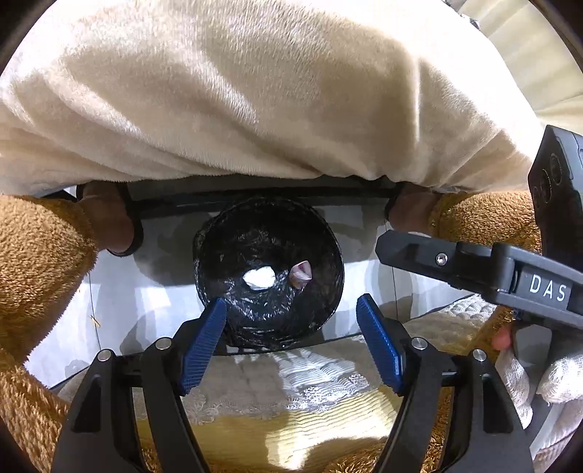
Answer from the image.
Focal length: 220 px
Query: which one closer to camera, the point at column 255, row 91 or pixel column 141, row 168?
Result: The point at column 255, row 91.
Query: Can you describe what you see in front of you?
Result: My gripper is open above a round bin with a black liner, which holds a couple of small pale scraps. The bin stands on a shiny grey floor, with beige fabric hanging above it and fuzzy golden-brown material at the sides. Part of a black device and a hand in a white glove show at the right.
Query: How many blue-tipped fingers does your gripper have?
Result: It has two blue-tipped fingers.
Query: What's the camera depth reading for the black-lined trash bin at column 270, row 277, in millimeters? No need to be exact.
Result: 461 millimeters.
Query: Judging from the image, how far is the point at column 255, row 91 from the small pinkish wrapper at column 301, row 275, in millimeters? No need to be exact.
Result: 388 millimeters.
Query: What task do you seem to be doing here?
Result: I seem to be dropping trash into a bin or picking something out of it.
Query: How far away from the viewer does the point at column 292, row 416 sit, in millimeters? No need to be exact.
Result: 171 millimeters.
